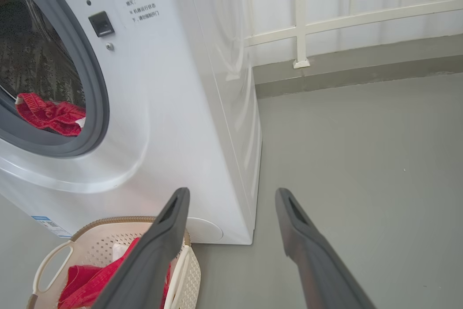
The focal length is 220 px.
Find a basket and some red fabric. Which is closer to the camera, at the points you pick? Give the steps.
Basket: pixel (108, 231), depth ≈ 47.9 cm
Red fabric: pixel (47, 115), depth ≈ 38.8 cm
Comparison: 38.8 < 47.9
Closer: red fabric
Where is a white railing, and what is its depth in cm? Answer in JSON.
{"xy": [303, 29], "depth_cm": 90.3}
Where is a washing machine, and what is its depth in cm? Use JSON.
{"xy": [142, 60], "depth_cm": 23.8}
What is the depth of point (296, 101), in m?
0.92
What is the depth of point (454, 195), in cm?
45.0
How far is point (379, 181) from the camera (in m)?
0.53
